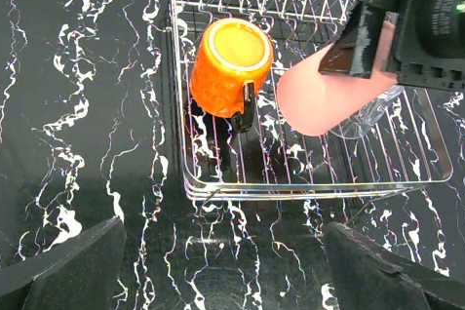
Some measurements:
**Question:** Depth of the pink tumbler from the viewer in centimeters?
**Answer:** 39.6 cm

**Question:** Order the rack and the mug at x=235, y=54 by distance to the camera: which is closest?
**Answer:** The mug

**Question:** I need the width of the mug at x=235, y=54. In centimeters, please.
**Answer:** 7.9 cm

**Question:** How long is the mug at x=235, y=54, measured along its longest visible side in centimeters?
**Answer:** 11.4 cm

